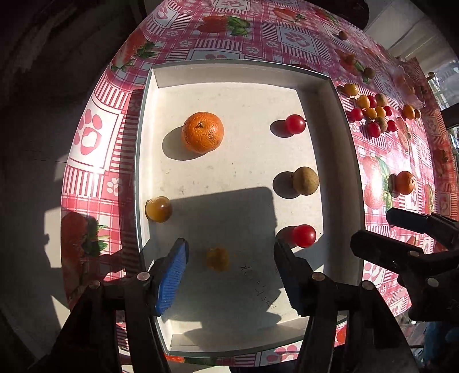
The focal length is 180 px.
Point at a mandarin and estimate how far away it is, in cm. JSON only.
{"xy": [203, 132], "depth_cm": 13.6}
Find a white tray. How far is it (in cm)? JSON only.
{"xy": [149, 120], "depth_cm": 15.3}
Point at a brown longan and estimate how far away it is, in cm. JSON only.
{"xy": [306, 181], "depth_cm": 14.9}
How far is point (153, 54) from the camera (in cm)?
16.7
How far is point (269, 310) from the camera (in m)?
0.157
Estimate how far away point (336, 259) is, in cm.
17.0
